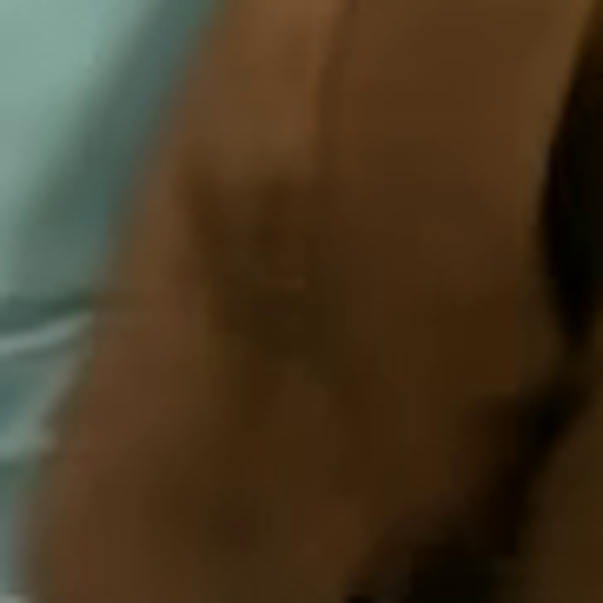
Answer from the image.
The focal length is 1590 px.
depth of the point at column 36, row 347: 174 mm
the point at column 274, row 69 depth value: 156 mm
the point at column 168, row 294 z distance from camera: 158 mm
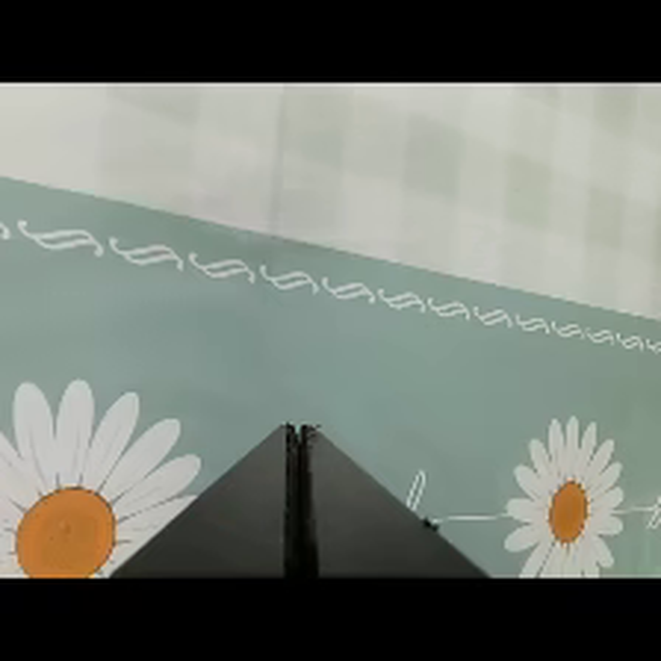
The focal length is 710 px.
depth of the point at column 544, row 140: 427 mm
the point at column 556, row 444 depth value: 434 mm
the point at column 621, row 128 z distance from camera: 471 mm
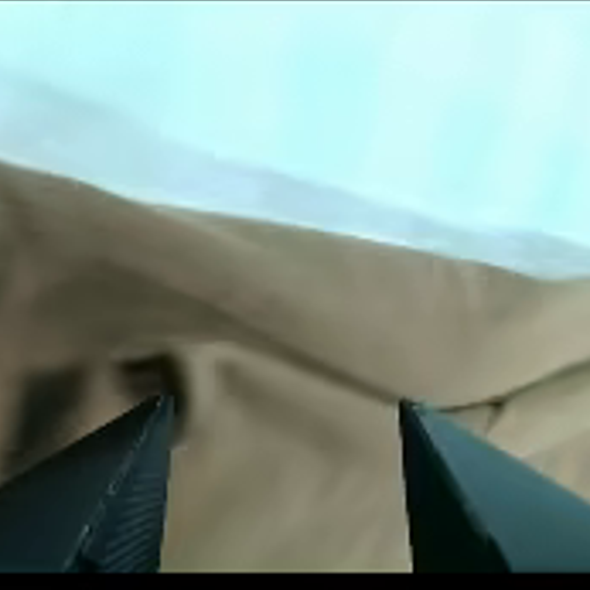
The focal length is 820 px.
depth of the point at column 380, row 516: 331 mm
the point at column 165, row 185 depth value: 222 mm
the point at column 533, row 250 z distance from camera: 366 mm
